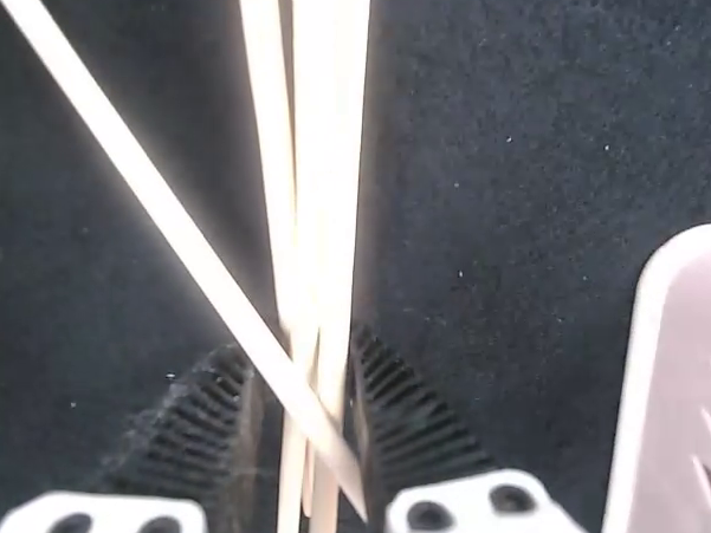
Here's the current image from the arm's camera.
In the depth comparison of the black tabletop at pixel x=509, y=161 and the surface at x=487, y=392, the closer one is the black tabletop at pixel x=509, y=161.
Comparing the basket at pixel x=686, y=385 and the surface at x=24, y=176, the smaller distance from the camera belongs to the surface at x=24, y=176.
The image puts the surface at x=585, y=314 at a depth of 17.0 centimetres.
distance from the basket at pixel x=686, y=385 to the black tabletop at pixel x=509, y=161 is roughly 7.9 centimetres
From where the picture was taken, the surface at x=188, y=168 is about 13.6 centimetres away.
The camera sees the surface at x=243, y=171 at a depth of 13.8 centimetres.
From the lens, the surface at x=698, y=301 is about 15.0 centimetres away.
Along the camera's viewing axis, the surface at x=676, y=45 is 14.9 centimetres out.
